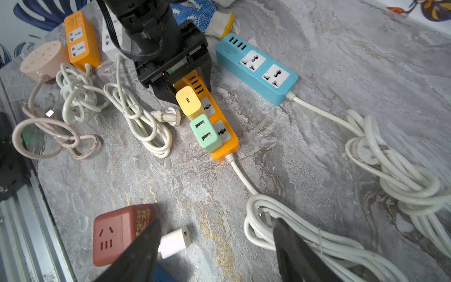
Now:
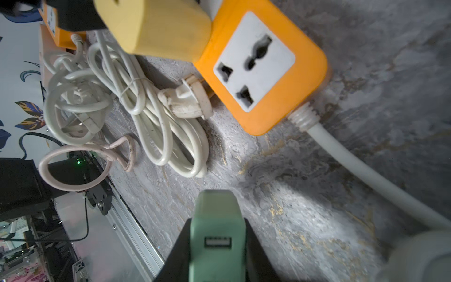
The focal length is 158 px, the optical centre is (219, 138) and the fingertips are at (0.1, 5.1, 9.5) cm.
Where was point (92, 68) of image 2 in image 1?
[104, 90]
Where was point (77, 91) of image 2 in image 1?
[86, 95]
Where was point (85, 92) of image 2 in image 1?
[90, 98]
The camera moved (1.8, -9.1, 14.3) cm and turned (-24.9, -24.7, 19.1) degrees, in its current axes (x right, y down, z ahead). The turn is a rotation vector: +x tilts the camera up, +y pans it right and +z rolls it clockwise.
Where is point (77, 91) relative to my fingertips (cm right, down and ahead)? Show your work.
Same point in image 1: (86, 95)
Lens distortion: small
With the camera's turn undone = (86, 95) rotated by (24.9, 24.7, -19.1) degrees = (148, 65)
Parallax in x = 148 - 77 = 71 px
Pixels from centre = 148 - 219 = -71 px
Depth = (focal length * move right - pixels from centre * move ahead) / parallax = (158 * 1.8 - (-71) * 14.3) / 71 = (284.4 - (-1015.3)) / 71 = 1299.7 / 71 = 18.3 cm
Right of the camera ~ -16.4 cm
Down from the camera ~ -5.1 cm
From the fingertips = (right, down, depth) - fingertips = (-16.4, -5.1, 18.3) - (0.1, 5.1, 9.5) = (-16.5, -10.2, 8.8) cm
If I closed now, would that point be between the fingertips? no
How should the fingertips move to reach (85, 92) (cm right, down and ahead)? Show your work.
Same point in image 1: (90, 98)
Lens distortion: small
With the camera's turn undone = (90, 98) rotated by (24.9, 24.7, -19.1) degrees = (152, 66)
Parallax in x = 152 - 85 = 67 px
Pixels from centre = 152 - 219 = -67 px
Depth = (focal length * move right - pixels from centre * move ahead) / parallax = (158 * 1.8 - (-67) * 14.3) / 67 = (284.4 - (-958.1)) / 67 = 1242.5 / 67 = 18.5 cm
Right of the camera ~ -15.7 cm
Down from the camera ~ -5.0 cm
From the fingertips = (right, down, depth) - fingertips = (-15.7, -5.0, 18.5) - (0.1, 5.1, 9.5) = (-15.8, -10.1, 9.0) cm
If I closed now, would that point be between the fingertips? no
